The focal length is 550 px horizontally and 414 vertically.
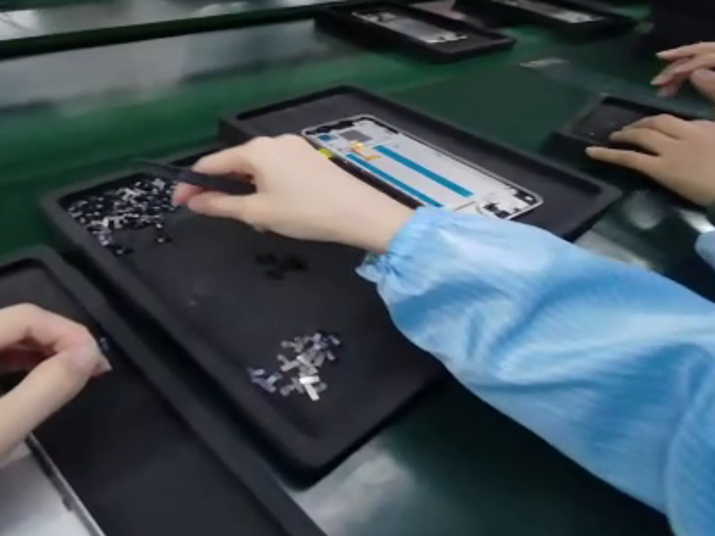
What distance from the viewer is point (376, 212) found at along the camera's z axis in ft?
0.947

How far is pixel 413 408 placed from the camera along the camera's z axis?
11.68 inches

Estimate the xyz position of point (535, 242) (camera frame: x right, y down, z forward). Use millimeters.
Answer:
(76, -18, 271)

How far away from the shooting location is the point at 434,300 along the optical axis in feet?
0.875

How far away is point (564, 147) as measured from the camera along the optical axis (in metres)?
0.516

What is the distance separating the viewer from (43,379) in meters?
0.175

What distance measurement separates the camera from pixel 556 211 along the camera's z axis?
0.392 meters

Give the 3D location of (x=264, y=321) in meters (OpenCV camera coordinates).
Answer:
(-0.048, 0.036, 0.295)

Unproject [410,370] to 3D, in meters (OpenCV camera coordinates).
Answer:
(0.021, 0.059, 0.292)

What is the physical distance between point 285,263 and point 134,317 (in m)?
0.097

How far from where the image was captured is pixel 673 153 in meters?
0.471

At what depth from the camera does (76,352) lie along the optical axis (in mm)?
196

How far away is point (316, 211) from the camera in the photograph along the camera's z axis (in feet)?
0.949
